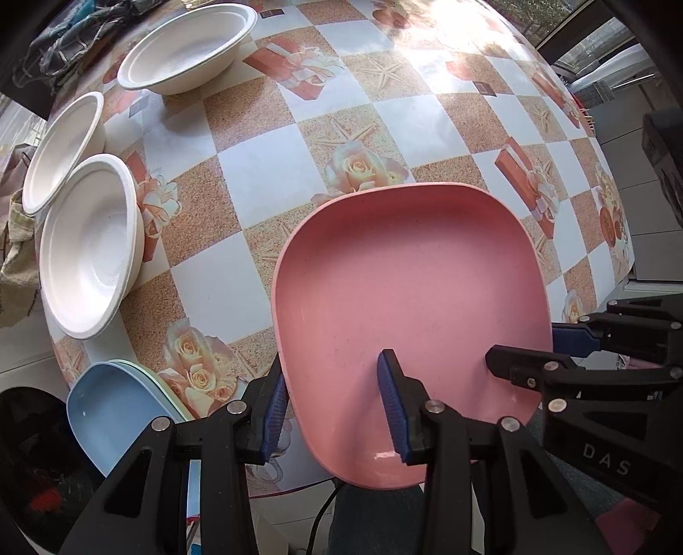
### Depth of the table at pixel column 265, row 171 from the viewer?
a: 19.1 cm
b: 7.9 cm
c: 12.3 cm
a: 19.1 cm

### Checking: how far is pixel column 327, row 104 from my camera right now?
a: 9.9 cm
b: 19.4 cm
c: 5.1 cm
b: 19.4 cm

### Need depth of pixel column 232, row 136 from the camera.
a: 8.7 cm
b: 1.9 cm
c: 4.0 cm
d: 18.7 cm
d: 18.7 cm

### At what distance from the camera does pixel column 178, row 369 appear?
a: 30.7 cm
b: 18.5 cm
b: 18.5 cm

